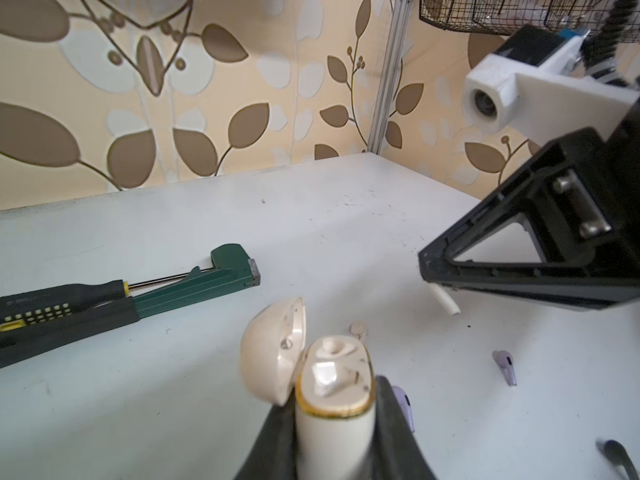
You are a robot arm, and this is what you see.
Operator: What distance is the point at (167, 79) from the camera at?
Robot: 17.8 inches
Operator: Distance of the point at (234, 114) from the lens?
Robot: 21.4 inches
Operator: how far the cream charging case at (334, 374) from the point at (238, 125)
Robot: 22.6 inches
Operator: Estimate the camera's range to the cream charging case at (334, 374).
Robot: 2.9 inches
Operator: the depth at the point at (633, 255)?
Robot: 4.1 inches
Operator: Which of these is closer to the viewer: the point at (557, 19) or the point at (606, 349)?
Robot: the point at (606, 349)
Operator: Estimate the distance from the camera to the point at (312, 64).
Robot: 23.8 inches
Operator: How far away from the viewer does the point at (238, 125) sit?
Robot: 22.1 inches
